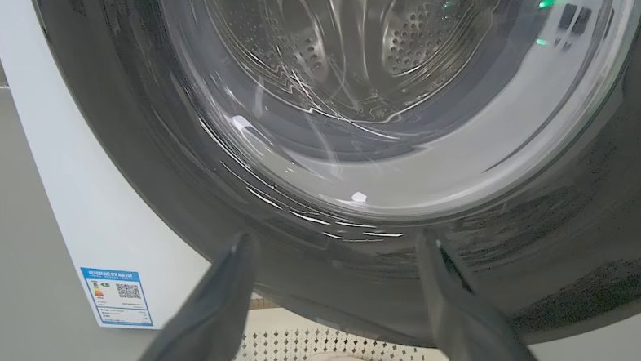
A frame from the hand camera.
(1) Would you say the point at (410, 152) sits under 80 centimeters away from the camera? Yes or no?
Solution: yes
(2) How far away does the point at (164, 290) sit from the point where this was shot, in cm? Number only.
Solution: 49.5
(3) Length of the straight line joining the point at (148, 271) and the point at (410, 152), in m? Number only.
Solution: 0.325
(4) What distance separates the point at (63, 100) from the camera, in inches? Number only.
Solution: 13.9
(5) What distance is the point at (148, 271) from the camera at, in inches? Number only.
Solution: 18.8
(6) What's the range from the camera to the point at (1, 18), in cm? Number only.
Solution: 31.5
